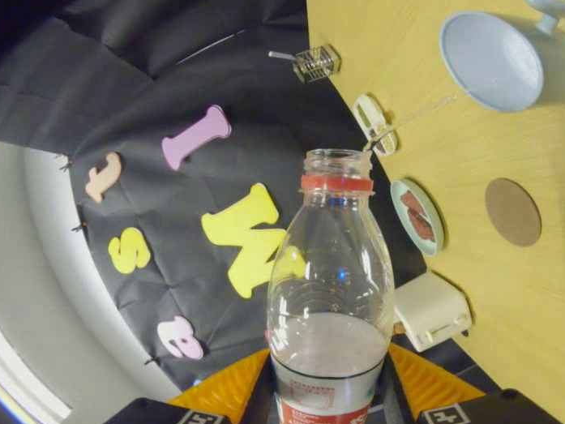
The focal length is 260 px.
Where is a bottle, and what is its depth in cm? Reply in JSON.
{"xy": [331, 283], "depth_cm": 10.2}
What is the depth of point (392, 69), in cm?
33.2
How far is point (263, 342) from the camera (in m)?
0.856
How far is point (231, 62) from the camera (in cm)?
70.9
